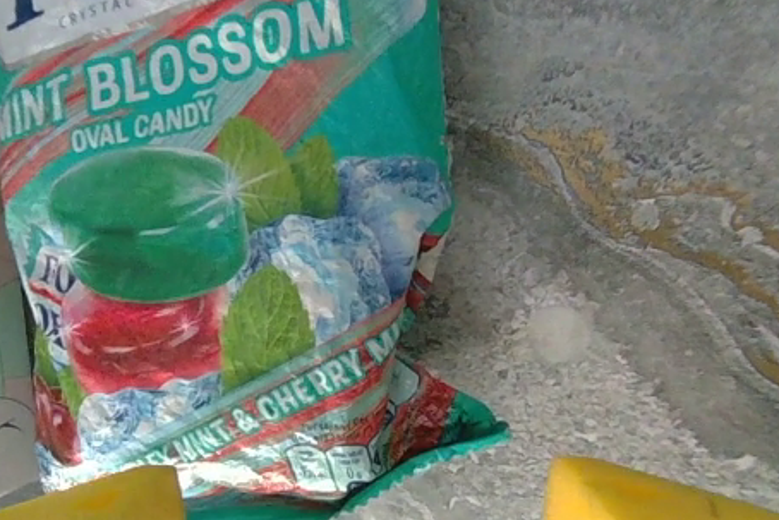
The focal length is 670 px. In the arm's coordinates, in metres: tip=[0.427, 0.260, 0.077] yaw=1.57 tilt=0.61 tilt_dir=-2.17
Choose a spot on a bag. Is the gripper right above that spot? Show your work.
Bag: at (184, 187)
Spot straight below the gripper: (469, 402)
Error right in the picture ≈ -0.050 m
Error up in the picture ≈ 0.042 m
Picture right, in the arm's axes = (cos(yaw), sin(yaw)) = (cos(1.57), sin(1.57)) = (0.001, 1.000)
Picture up, in the arm's axes = (-sin(yaw), cos(yaw)) = (-1.000, 0.001)
Move = error right × picture right + error up × picture up = -0.050 × (0.001, 1.000) + 0.042 × (-1.000, 0.001) = (-0.042, -0.050) m
New position = tip + move = (0.427, 0.260) + (-0.042, -0.050) = (0.385, 0.210) m
Length of the move = √((-0.042)² + (-0.050)²) = 0.065 m
Lined up (within 0.02 m)? 0.065 ≥ 0.02, so no
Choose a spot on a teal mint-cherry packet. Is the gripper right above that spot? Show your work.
Teal mint-cherry packet: at (218, 189)
Spot straight below the gripper: (469, 402)
Error right in the picture ≈ -0.041 m
Error up in the picture ≈ 0.041 m
Picture right, in the arm's axes = (cos(yaw), sin(yaw)) = (cos(1.57), sin(1.57)) = (0.001, 1.000)
Picture up, in the arm's axes = (-sin(yaw), cos(yaw)) = (-1.000, 0.001)
Move = error right × picture right + error up × picture up = -0.041 × (0.001, 1.000) + 0.041 × (-1.000, 0.001) = (-0.041, -0.041) m
New position = tip + move = (0.427, 0.260) + (-0.041, -0.041) = (0.386, 0.219) m
Length of the move = √((-0.041)² + (-0.041)²) = 0.058 m
Lined up (within 0.02 m)? 0.058 ≥ 0.02, so no
